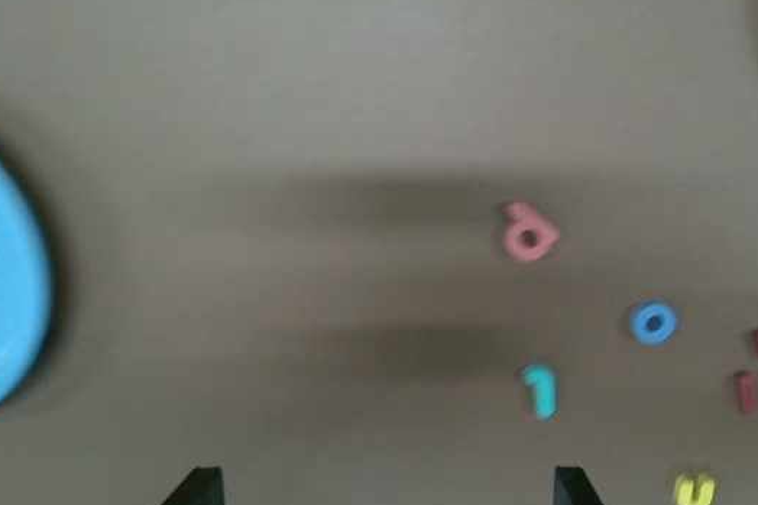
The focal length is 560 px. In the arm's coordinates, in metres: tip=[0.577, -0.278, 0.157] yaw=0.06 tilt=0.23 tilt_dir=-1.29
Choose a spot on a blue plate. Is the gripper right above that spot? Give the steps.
Blue plate: pixel (5, 271)
Where the gripper would land: (390, 285)
Offset right in the picture ≈ -0.201 m
Offset up in the picture ≈ 0.022 m
Picture right, in the arm's axes = (cos(yaw), sin(yaw)) = (cos(0.06), sin(0.06)) = (0.998, 0.060)
Picture up, in the arm's axes = (-sin(yaw), cos(yaw)) = (-0.060, 0.998)
Move = offset right · picture right + offset up · picture up = -0.201 · (0.998, 0.060) + 0.022 · (-0.060, 0.998) = (-0.202, 0.010) m
Target = tip + move = (0.577, -0.278) + (-0.202, 0.010) = (0.375, -0.268) m
Length of the move = √((-0.202)² + 0.010²) = 0.202 m
Lined up (within 0.02 m)? 0.202 ≥ 0.02, so no
